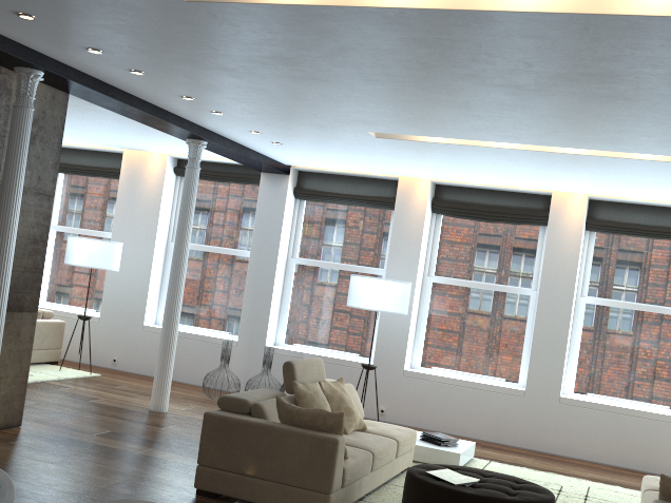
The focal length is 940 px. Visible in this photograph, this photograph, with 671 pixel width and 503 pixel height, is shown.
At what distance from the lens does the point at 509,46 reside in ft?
16.7

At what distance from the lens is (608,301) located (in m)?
11.1

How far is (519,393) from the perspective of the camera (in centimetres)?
1098

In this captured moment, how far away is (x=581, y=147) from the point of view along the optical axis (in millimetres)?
7823

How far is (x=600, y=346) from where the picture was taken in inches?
436

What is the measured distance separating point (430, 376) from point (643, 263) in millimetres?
2789

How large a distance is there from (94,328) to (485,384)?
17.6 ft

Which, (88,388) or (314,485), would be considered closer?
(314,485)

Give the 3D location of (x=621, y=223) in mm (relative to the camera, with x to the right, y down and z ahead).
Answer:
(3314, -328, 11048)

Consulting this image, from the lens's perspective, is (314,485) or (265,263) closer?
(314,485)

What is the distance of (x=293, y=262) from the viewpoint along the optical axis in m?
12.3

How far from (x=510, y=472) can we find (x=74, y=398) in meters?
4.55

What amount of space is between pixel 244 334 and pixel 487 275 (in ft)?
10.4

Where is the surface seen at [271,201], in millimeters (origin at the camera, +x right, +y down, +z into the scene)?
(-828, -641, 12088)

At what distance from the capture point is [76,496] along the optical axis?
19.6 ft

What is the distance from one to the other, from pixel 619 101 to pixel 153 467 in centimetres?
427

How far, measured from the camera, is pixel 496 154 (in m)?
8.79

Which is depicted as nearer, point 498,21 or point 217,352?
point 498,21

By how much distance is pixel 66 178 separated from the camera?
13.5 metres

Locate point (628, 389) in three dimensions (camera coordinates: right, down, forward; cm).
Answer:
(337, 159, 1095)

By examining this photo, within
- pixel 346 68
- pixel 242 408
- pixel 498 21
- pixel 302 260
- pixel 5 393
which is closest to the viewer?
pixel 498 21

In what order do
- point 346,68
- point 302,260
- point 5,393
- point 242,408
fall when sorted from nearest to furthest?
point 346,68, point 242,408, point 5,393, point 302,260

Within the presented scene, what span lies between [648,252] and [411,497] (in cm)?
574
